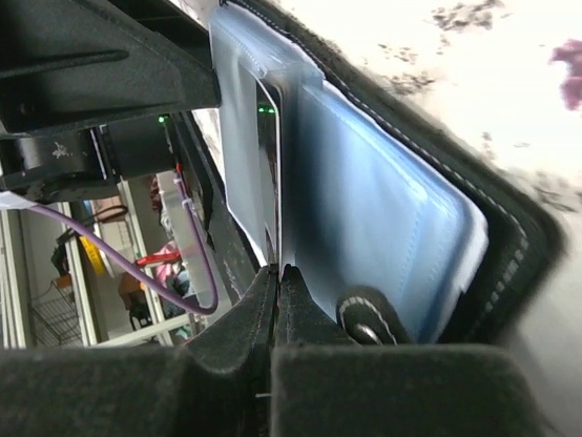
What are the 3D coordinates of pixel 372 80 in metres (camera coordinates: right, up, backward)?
(0.020, 0.034, -0.100)

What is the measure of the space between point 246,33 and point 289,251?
77 millimetres

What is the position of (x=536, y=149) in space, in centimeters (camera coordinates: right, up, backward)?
(4.0, 1.1, -6.5)

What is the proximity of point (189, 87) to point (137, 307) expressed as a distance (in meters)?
2.314

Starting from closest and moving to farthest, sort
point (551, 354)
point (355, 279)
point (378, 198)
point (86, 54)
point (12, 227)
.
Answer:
point (551, 354) < point (378, 198) < point (355, 279) < point (86, 54) < point (12, 227)

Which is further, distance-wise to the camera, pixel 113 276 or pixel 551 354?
pixel 113 276

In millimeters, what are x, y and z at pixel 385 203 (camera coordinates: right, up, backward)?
(22, 3, -95)

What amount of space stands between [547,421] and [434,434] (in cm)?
6.8

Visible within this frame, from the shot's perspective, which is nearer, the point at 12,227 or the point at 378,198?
the point at 378,198

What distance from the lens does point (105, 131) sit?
0.387 metres

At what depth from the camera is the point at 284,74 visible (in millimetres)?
118

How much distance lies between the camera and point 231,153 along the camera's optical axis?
17.6 centimetres

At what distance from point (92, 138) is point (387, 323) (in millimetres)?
353

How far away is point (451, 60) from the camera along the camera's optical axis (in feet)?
0.249

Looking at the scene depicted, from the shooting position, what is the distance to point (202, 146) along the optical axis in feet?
1.108

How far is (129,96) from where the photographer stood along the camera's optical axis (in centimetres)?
16.2

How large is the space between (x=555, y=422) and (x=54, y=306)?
2462 mm

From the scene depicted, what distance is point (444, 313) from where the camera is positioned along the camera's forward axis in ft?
0.291

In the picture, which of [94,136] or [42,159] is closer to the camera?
[42,159]

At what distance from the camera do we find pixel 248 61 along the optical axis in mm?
130

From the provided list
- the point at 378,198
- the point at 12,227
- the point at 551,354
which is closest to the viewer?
the point at 551,354

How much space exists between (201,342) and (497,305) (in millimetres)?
58

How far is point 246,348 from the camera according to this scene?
77mm
